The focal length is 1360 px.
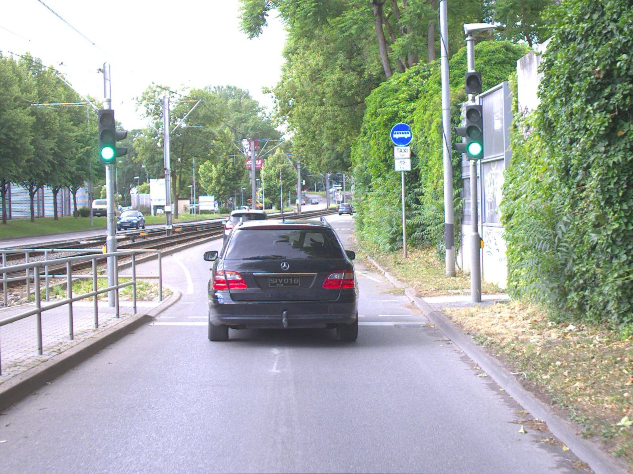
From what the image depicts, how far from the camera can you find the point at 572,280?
15.0 metres

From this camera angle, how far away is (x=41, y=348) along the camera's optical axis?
14.5 metres

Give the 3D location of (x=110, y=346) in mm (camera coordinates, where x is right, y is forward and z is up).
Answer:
(-2277, 15003, -1205)

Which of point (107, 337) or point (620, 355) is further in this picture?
point (107, 337)

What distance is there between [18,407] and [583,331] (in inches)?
260

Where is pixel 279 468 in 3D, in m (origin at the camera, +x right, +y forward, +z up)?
(-0.23, 8.36, -1.42)

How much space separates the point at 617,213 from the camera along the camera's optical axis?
43.1 feet

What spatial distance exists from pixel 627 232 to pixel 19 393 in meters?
5.92

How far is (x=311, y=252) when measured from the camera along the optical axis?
1560cm

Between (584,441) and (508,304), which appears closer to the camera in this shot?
(584,441)

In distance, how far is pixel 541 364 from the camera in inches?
487

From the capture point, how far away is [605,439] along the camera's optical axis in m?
8.70

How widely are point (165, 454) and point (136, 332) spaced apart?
8.26 meters

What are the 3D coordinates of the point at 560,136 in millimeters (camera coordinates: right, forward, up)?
(2807, 15623, 1151)

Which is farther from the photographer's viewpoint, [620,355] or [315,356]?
[315,356]

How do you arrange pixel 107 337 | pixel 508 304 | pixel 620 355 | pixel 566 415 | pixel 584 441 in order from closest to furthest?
1. pixel 584 441
2. pixel 566 415
3. pixel 620 355
4. pixel 107 337
5. pixel 508 304

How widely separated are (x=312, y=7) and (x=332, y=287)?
32.0 metres

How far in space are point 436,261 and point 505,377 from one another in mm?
21449

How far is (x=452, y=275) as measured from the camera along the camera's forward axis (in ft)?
97.4

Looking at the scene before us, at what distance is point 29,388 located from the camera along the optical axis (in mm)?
11027

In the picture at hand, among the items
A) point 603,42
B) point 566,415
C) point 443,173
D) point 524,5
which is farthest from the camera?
point 524,5

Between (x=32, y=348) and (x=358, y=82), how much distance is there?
42.5 m

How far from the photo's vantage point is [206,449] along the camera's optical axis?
29.6 feet
